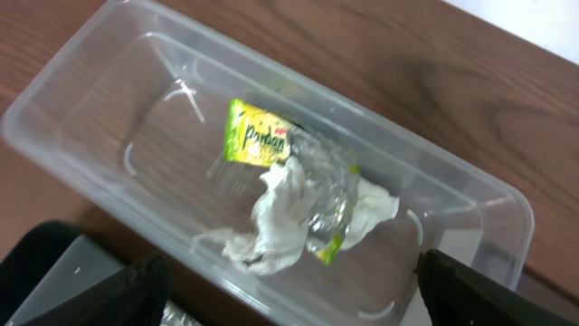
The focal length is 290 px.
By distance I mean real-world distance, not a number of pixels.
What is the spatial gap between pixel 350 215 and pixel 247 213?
0.093m

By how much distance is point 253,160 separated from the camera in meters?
0.259

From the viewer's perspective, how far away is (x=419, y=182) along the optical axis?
21.9 cm

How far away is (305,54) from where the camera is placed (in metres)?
0.316

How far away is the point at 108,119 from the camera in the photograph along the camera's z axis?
29.2 centimetres

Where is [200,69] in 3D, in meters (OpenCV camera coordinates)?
(-0.082, -0.084, 0.263)

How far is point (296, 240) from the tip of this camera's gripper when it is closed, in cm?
13.5

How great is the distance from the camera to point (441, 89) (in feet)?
0.995

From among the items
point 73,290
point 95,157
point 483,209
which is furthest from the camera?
point 95,157

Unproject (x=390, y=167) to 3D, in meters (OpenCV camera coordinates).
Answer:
(0.074, 0.003, 0.221)

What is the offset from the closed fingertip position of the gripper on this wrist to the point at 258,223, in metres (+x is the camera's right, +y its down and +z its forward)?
(-0.026, 0.013, 0.136)

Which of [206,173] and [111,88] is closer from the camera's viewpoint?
[206,173]

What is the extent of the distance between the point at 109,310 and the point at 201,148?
0.746ft

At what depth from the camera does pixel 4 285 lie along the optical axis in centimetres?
22.7

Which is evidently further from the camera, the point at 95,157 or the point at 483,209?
the point at 95,157

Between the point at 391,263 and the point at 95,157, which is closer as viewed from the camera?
the point at 391,263

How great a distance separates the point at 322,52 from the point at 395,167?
16.3 cm

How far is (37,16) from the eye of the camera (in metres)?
0.325

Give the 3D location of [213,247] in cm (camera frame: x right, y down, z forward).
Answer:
(-7.0, 7.5, 26.1)

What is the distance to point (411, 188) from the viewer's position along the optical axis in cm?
23.5

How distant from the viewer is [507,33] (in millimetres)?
320

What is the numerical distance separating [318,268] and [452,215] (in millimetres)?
118

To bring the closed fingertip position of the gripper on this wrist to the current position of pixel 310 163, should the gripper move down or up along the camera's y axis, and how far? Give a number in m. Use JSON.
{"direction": "up", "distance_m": 0.034}

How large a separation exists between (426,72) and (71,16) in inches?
15.55

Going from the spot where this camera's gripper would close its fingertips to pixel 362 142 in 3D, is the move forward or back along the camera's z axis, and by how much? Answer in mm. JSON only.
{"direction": "forward", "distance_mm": 118}

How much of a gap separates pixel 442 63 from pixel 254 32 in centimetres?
20.6

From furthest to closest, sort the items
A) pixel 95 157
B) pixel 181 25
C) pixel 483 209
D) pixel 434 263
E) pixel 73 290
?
pixel 95 157 → pixel 73 290 → pixel 181 25 → pixel 483 209 → pixel 434 263
